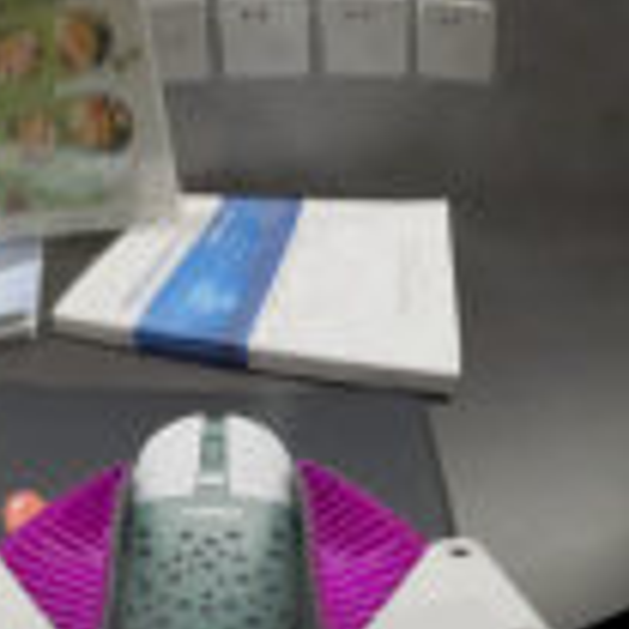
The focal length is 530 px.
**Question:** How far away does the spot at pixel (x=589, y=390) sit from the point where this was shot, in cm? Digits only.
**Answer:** 35.6

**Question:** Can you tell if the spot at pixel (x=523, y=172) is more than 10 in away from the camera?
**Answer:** Yes

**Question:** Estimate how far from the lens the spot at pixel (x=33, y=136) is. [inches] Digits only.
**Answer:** 17.2

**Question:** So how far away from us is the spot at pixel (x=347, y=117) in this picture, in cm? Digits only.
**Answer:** 53.8

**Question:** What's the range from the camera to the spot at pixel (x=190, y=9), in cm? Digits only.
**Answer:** 44.8

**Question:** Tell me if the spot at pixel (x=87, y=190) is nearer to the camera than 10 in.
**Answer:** No

